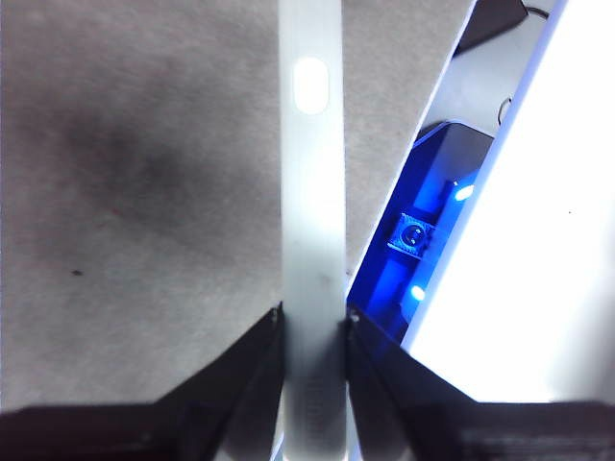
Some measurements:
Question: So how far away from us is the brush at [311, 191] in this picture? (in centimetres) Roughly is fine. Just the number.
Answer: 12

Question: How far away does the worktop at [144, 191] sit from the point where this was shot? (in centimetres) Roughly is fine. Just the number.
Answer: 26

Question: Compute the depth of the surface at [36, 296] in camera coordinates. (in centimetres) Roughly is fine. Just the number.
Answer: 26

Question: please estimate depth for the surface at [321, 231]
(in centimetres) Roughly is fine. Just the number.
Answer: 12

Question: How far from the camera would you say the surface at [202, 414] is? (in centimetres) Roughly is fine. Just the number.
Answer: 6

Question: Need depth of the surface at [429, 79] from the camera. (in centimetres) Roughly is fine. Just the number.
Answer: 27

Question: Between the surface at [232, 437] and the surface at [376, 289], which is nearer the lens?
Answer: surface at [232, 437]

